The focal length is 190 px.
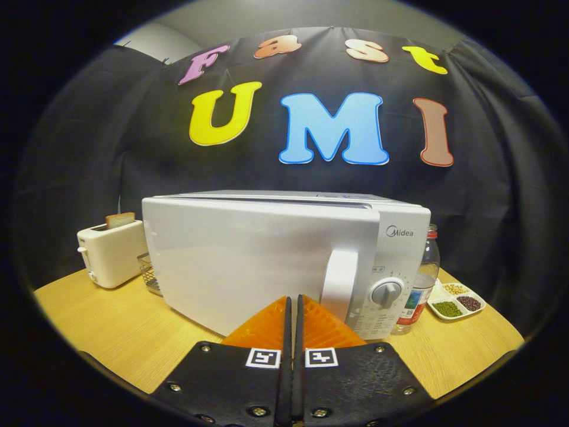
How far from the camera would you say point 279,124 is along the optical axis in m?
0.558

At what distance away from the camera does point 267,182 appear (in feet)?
1.940

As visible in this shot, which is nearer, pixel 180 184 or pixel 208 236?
pixel 208 236

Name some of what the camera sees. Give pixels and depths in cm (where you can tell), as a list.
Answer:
- white microwave (263, 260): 15.6 cm
- wooden table (115, 331)
- bread slice (120, 219)

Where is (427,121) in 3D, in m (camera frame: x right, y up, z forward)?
(0.459, 0.358, 0.440)

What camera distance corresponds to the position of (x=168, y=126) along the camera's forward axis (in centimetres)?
64.9

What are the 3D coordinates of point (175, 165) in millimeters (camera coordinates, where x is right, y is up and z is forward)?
(-433, 221, 659)

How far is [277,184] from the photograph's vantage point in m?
0.585

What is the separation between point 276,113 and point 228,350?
663 mm

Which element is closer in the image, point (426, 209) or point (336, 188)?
point (426, 209)

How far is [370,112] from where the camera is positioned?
482 millimetres

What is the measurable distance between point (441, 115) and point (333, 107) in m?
0.397

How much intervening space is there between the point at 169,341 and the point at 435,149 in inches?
33.80

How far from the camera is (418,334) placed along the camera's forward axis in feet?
0.666

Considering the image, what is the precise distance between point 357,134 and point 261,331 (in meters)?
0.585

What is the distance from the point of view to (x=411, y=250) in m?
0.169

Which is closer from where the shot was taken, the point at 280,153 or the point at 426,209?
the point at 426,209

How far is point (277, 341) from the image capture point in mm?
76
